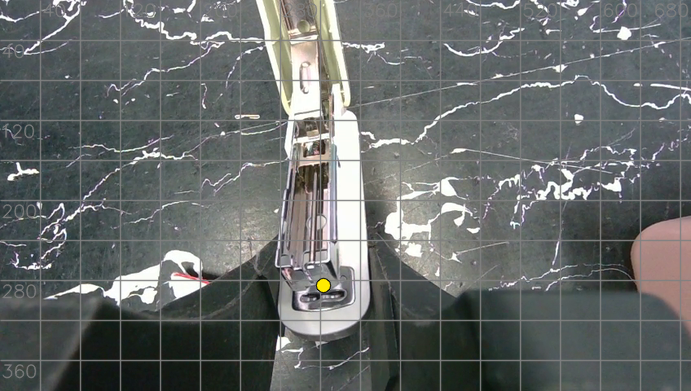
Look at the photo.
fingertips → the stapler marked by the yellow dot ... 4.1 centimeters
